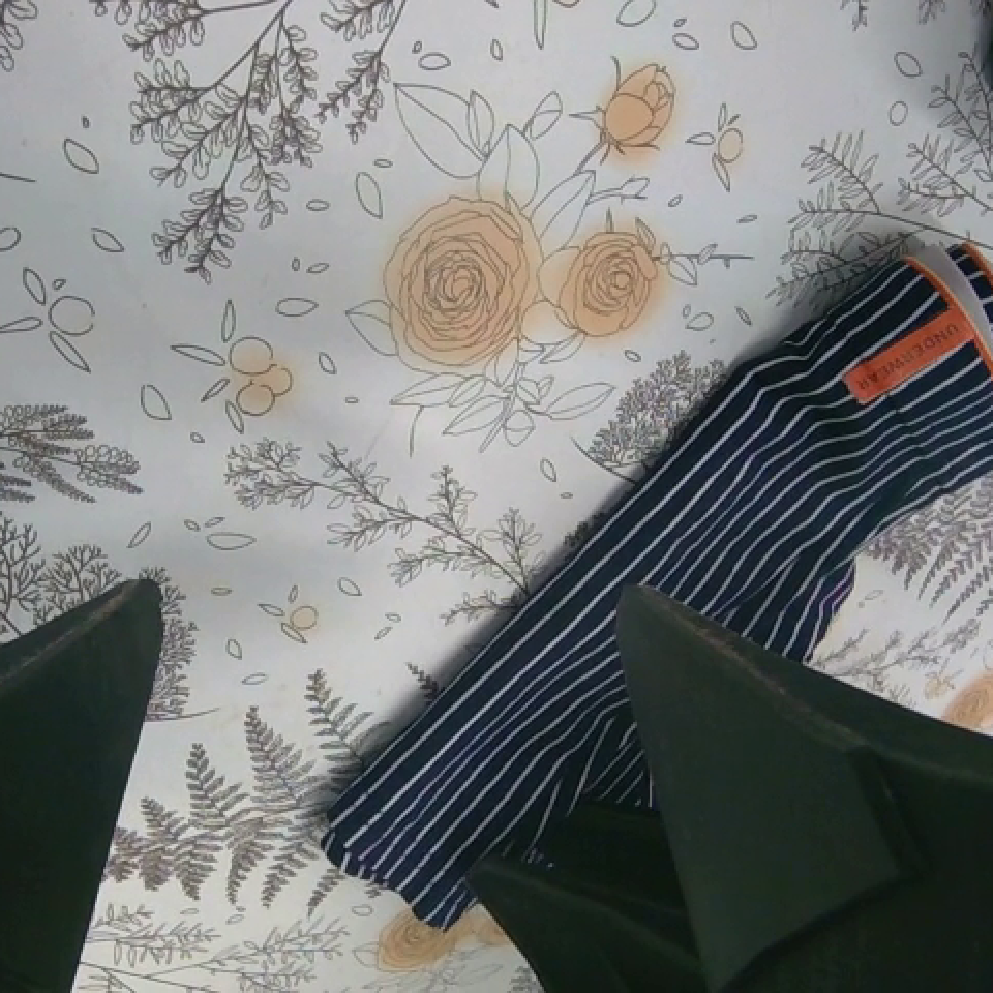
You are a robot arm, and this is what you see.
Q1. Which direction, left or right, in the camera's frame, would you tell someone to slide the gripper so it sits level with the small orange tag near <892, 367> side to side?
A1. right

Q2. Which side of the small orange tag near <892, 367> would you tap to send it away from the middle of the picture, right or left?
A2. left

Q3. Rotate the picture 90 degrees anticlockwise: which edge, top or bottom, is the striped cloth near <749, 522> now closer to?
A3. top

